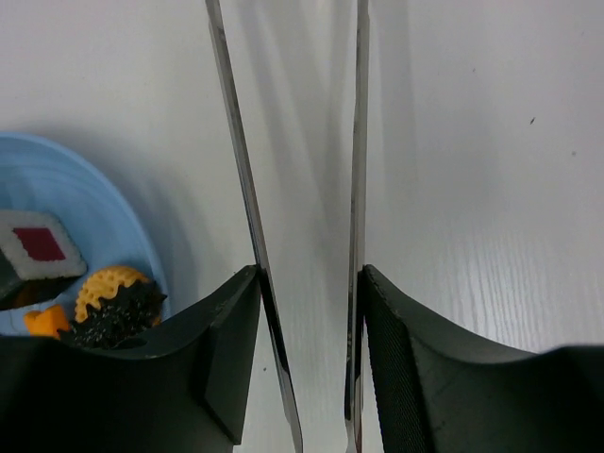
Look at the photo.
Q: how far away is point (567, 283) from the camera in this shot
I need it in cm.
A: 16.7 centimetres
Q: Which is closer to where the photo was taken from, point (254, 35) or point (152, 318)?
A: point (152, 318)
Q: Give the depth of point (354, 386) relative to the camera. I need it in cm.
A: 18.3 centimetres
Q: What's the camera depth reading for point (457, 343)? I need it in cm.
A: 7.4 centimetres
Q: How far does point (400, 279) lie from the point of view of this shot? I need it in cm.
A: 18.0 centimetres
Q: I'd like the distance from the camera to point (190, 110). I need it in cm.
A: 20.1 centimetres
